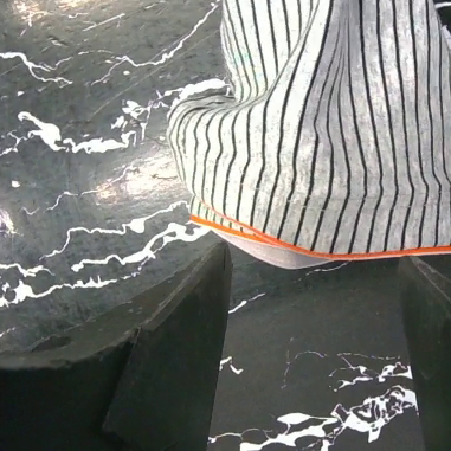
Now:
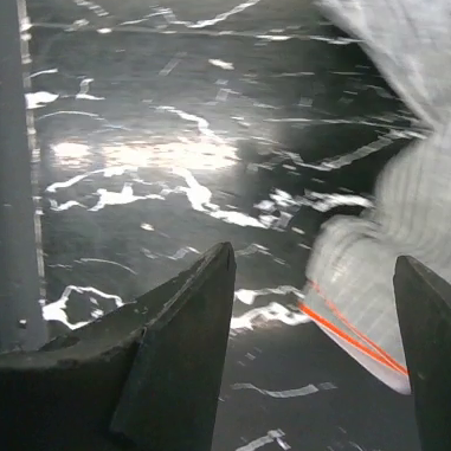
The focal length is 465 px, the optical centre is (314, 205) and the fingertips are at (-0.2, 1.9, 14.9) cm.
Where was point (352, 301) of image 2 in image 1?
[211, 184]
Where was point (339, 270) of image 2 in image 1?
[187, 155]
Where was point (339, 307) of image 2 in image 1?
[205, 197]
